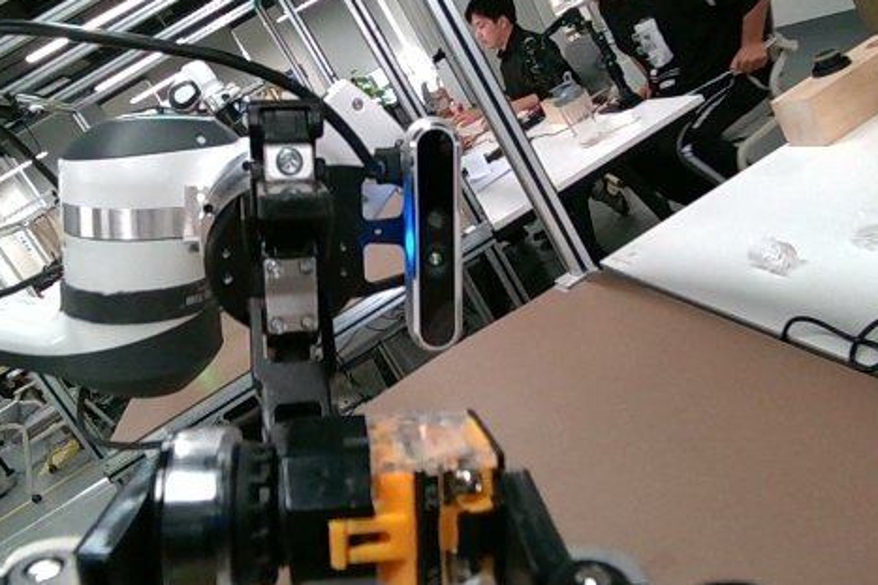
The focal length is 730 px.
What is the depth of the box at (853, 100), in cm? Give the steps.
Real size ≈ 9.7 cm
Opposite edges: (837, 74), (866, 120)
Size in pixels = √((866 − 837)² + (120 − 74)²) = 54 px
Depth = focal length × real size ÷ size in pixels = 730 × 9.7 ÷ 54 = 131.1 cm
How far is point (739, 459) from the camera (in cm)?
70.7
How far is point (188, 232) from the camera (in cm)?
37.4
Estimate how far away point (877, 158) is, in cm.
111.6
